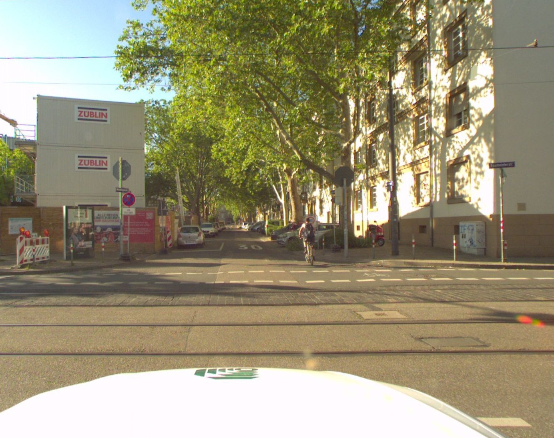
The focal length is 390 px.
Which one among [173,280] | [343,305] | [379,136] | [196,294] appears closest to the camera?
[343,305]

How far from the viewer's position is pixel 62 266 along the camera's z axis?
1362 centimetres

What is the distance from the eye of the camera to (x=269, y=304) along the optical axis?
774cm

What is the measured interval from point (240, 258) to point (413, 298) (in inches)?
395

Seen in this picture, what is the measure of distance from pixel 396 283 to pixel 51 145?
1952 centimetres

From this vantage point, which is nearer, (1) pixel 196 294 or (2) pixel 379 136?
(1) pixel 196 294

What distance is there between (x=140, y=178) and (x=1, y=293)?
48.3 feet

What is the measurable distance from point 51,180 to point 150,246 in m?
6.79

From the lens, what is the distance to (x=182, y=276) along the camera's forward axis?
11549 millimetres

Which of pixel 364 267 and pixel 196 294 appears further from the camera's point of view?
pixel 364 267

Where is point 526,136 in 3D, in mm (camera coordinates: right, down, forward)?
(9473, -3148, 16757)

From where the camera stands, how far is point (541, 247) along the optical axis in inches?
659

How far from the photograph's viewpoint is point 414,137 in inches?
918

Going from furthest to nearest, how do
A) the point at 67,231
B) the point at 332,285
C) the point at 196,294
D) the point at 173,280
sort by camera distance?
the point at 67,231 → the point at 173,280 → the point at 332,285 → the point at 196,294

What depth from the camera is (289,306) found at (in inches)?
297

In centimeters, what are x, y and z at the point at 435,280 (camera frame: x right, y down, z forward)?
(403, 159, 1094)

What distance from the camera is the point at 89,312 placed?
21.9 ft

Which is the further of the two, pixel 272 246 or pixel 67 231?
pixel 272 246

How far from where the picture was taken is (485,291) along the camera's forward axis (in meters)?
9.38

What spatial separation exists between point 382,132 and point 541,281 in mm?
18474

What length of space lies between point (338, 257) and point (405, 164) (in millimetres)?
9574

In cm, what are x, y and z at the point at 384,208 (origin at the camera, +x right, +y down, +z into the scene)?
(697, -71, 2782)

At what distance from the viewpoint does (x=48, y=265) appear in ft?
45.1
